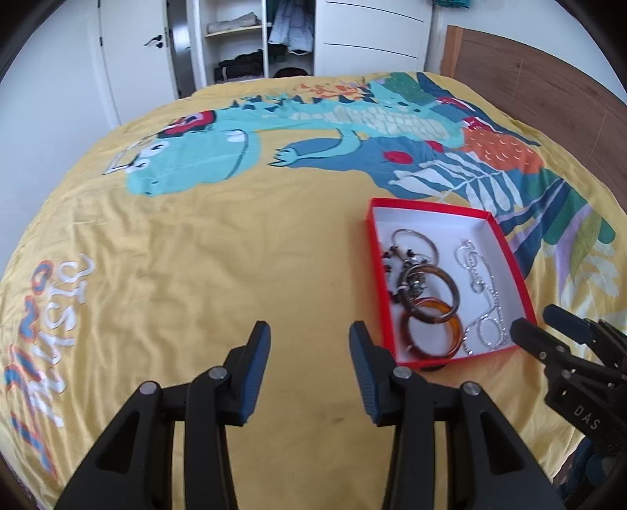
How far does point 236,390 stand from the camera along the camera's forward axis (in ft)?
0.23

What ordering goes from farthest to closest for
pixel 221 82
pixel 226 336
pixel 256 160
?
pixel 221 82 → pixel 256 160 → pixel 226 336

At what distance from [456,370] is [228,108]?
2.740 ft

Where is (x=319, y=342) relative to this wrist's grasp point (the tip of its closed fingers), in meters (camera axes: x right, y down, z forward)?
(0.009, 0.040, 0.093)

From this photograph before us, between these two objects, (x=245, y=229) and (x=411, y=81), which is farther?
(x=411, y=81)

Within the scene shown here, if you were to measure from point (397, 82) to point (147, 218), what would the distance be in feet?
3.34

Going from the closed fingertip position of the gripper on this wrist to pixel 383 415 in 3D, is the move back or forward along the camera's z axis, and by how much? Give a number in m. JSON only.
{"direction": "back", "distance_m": 0.067}

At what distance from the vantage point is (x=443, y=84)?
64.5 cm

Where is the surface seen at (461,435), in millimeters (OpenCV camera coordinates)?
(46, 52, 48)

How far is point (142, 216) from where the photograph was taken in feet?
1.07

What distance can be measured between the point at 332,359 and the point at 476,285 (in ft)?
0.69

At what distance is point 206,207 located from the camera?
0.33m

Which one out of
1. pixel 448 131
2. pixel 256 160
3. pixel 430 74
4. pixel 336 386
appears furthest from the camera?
pixel 430 74

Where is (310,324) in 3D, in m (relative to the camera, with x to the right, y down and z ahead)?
(0.000, 0.059, 0.234)

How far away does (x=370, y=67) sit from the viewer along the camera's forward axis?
106.9 cm

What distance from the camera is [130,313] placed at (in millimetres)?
231

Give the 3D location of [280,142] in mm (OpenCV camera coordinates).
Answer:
(-61, -251, 448)

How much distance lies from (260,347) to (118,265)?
0.32 metres

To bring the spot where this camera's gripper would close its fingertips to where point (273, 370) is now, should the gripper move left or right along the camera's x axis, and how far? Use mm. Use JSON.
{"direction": "left", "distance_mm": 34}

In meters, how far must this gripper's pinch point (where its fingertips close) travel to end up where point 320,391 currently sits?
0.10

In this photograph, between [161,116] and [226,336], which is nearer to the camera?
[226,336]

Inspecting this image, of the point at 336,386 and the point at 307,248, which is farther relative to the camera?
the point at 307,248

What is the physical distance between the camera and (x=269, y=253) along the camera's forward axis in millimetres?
287

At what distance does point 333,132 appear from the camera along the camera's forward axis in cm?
47.6

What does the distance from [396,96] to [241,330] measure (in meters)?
0.96

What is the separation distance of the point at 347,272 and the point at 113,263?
338mm

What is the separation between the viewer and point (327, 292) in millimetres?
255
